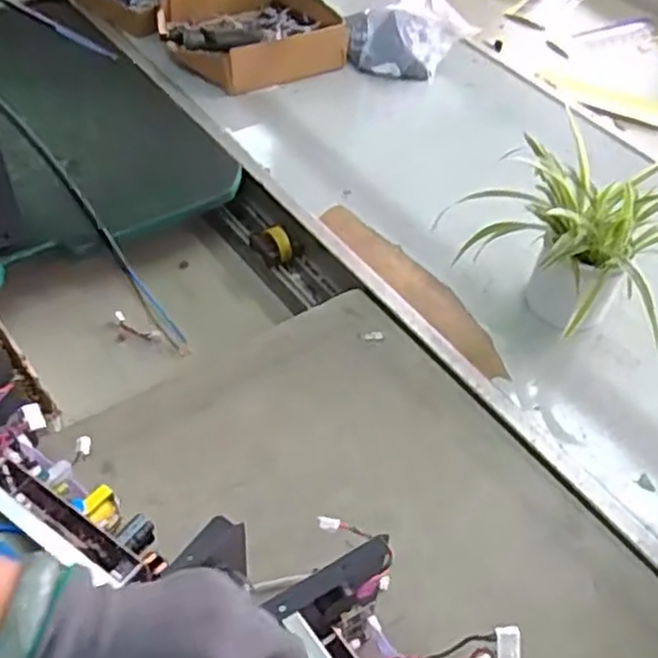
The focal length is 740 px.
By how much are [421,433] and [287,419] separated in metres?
0.13

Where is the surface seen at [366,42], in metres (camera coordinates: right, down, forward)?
(0.060, -0.459, 1.212)

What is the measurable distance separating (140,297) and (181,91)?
15.60 inches

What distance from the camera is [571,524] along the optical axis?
677mm

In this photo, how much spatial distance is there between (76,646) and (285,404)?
1.379 ft

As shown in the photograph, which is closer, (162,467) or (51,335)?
(162,467)

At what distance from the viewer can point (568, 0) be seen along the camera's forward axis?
64.01 inches

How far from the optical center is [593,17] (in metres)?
1.59

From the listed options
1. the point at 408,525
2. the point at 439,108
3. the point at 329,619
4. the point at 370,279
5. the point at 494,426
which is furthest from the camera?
the point at 439,108

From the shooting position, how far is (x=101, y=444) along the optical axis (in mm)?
705

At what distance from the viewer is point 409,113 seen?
3.960 ft

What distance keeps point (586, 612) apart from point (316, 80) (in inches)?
34.53

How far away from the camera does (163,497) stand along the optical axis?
0.67 m

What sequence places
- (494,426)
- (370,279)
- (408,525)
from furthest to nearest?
(370,279)
(494,426)
(408,525)

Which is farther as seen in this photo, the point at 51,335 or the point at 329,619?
the point at 51,335

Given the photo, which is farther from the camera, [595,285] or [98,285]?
[98,285]

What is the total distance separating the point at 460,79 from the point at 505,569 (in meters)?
0.82

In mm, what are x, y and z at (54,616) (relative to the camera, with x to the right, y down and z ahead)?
(-134, 140, 357)

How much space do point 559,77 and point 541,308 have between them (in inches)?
29.93

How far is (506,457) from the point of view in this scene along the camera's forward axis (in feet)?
2.35

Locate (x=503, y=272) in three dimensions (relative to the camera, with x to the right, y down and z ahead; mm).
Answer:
(209, -67, 894)

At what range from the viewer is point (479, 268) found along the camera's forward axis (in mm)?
899

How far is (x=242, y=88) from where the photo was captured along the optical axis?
1.17 metres
